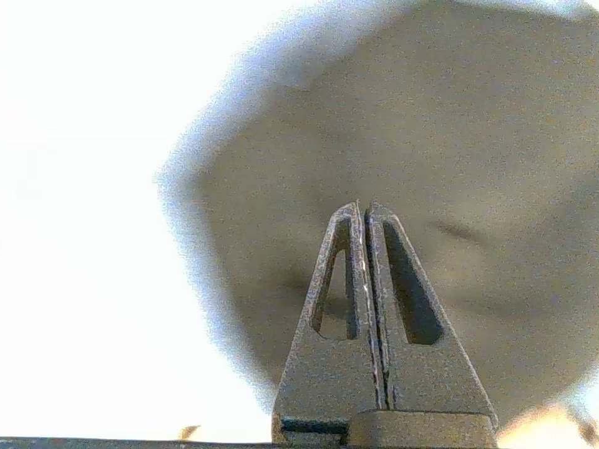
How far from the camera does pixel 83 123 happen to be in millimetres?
273

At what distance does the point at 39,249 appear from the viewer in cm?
26.7

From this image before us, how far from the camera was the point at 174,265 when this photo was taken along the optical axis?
28.6 cm

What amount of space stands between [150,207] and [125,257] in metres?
0.037

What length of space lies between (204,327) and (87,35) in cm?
21.0

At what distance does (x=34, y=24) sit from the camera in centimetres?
26.6

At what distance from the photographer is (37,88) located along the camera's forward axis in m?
0.266

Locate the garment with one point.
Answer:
[425,125]

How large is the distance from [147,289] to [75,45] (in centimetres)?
16.6

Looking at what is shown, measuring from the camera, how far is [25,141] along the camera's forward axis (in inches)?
10.42

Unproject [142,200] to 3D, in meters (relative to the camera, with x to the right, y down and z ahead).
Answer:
(-0.106, -0.016, 0.282)

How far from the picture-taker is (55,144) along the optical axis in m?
0.269

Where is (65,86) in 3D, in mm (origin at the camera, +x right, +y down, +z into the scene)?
(-150, -88, 271)

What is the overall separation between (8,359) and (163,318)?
3.74 inches

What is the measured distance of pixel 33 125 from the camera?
266mm
